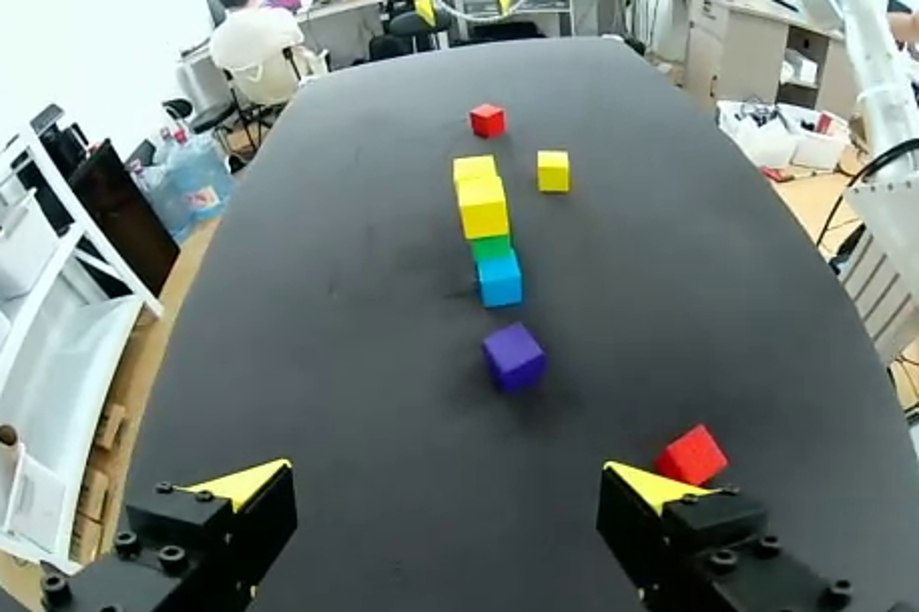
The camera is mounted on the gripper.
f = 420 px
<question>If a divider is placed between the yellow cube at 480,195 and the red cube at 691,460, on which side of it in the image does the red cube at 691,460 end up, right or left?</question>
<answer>right</answer>
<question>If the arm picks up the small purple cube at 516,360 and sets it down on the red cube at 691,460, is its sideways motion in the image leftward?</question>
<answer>no</answer>
